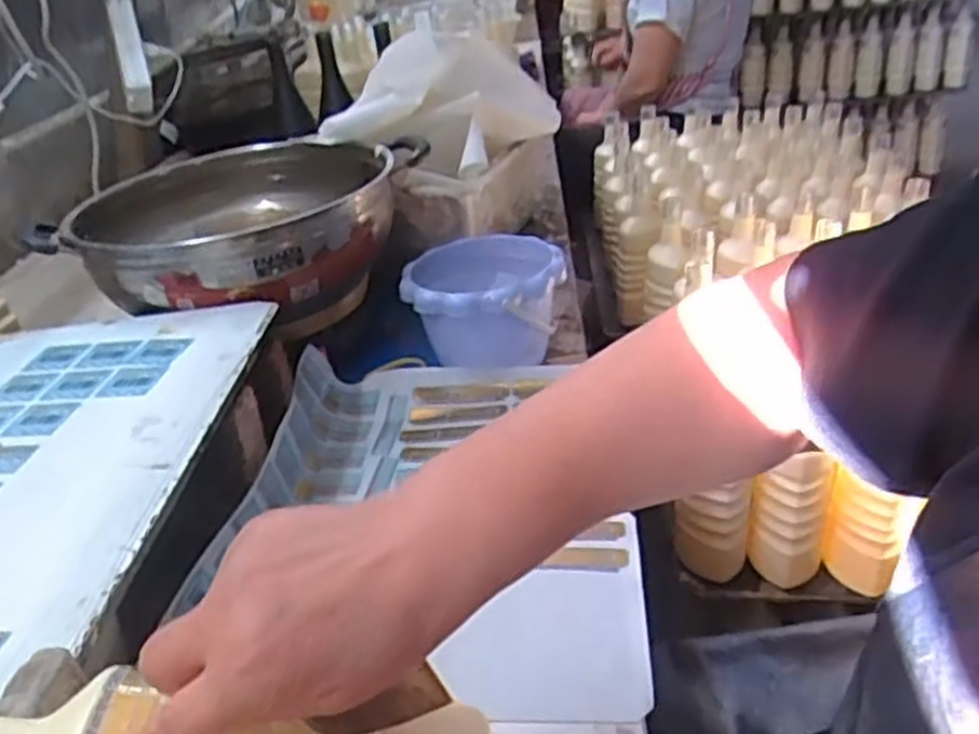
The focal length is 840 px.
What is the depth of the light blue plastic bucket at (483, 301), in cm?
86.9
